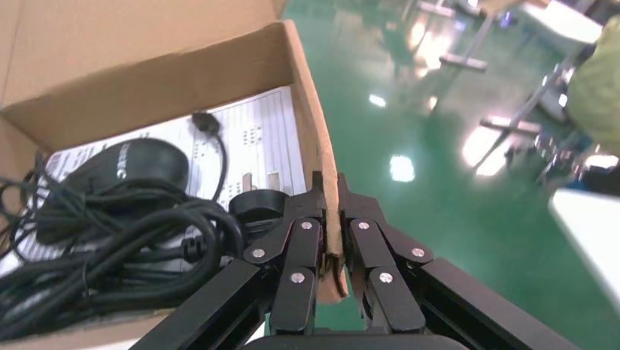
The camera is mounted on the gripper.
| the spot at (339, 239) rearward offset from the spot at (250, 254) | 0.027 metres. |
| the spot at (335, 191) rearward offset from the spot at (418, 267) | 0.048 metres. |
| the spot at (220, 315) z distance from camera | 0.081 metres. |
| viewer distance to the spot at (299, 300) | 0.080 metres. |
| the spot at (441, 291) observed depth | 0.088 metres. |
